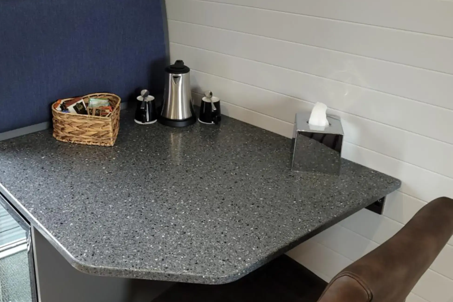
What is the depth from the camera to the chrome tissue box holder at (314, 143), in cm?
144.8
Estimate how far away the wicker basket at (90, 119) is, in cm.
160.4
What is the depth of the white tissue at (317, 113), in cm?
145.4
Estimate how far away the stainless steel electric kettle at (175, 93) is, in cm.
177.1
